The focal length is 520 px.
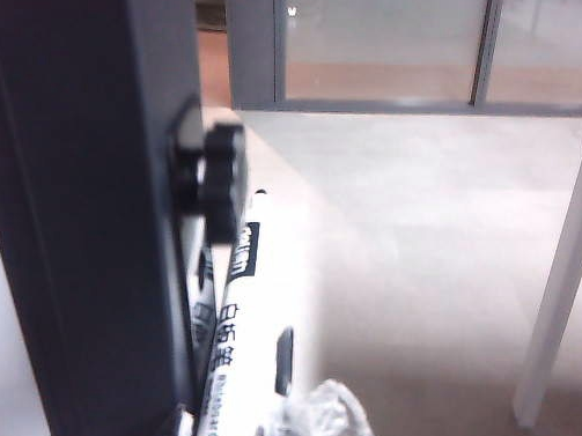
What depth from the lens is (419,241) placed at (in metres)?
1.744

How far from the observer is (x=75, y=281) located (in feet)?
0.293

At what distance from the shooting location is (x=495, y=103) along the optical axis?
275.8 centimetres

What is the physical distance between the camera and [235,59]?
2.699m

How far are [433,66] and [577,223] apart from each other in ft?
6.457

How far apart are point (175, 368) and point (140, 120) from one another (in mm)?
48

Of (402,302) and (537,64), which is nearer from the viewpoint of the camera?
(402,302)

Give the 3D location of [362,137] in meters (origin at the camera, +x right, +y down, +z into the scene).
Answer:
(0.348, -0.394, 2.559)

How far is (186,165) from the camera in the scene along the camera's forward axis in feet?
0.294

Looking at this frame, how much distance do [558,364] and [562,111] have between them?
1.902m

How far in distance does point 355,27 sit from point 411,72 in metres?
0.370

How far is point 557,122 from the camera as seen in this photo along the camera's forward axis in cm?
274.5

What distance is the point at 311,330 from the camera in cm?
136.8

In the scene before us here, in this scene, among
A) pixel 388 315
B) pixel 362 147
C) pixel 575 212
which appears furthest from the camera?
pixel 362 147

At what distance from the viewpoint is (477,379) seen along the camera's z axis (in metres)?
1.233

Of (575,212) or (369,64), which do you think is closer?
(575,212)

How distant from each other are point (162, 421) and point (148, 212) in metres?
0.047

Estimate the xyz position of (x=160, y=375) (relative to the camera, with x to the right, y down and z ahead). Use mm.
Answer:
(-24, 29, 98)

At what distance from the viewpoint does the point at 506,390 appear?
47.47 inches

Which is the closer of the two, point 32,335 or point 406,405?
point 32,335

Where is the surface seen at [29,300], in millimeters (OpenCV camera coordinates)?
(-47, 15, 94)

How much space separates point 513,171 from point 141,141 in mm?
2354

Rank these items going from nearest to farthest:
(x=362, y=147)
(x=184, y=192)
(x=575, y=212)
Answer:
(x=184, y=192), (x=575, y=212), (x=362, y=147)
